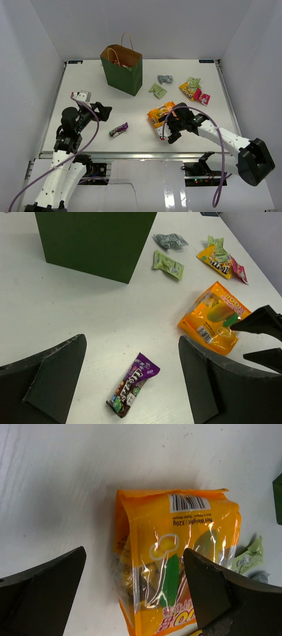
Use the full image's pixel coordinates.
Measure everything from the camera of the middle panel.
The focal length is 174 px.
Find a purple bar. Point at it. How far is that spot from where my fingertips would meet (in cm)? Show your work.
Where the fingertips would meet: pixel (131, 339), depth ≈ 14.9 cm
Purple bar: pixel (134, 384), depth ≈ 34.3 cm
Forward = object depth − fingertip depth = 34.3 − 14.9 = 19.4 cm
Right of the fingertips ≈ -0.1 cm
Down from the fingertips ≈ 11.2 cm
Total distance = √(forward² + right² + down²) = √(19.4² + (-0.1)² + 11.2²) = 22.4 cm
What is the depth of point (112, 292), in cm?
43.7
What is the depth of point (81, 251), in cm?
37.2
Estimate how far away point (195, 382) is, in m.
0.106
